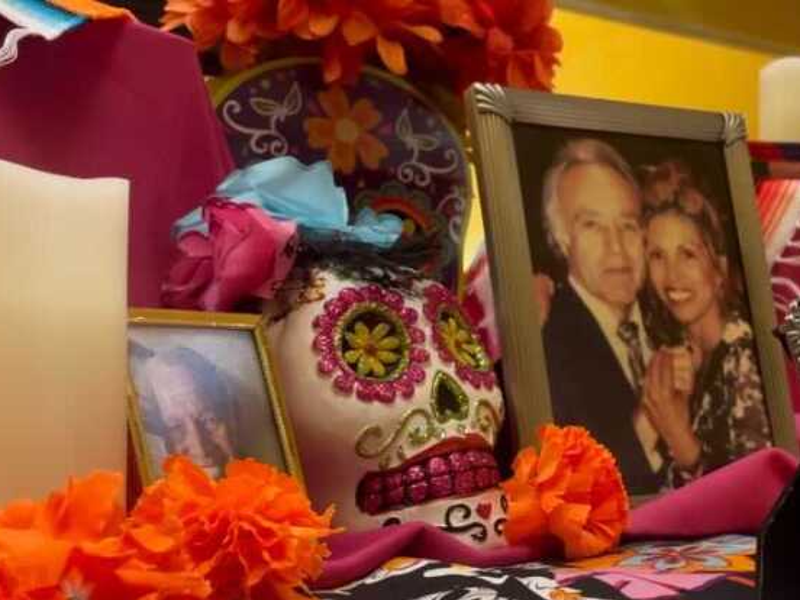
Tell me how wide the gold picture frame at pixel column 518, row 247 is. 0.21 m, roughly.
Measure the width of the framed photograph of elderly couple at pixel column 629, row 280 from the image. Just about 0.17 m.
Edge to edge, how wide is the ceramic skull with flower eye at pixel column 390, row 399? About 0.11 m.
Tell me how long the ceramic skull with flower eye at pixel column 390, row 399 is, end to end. Around 0.18 m long.
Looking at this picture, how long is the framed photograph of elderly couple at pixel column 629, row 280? I'd say 0.25 m.
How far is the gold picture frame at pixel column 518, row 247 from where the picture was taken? Depth: 1.20 m.
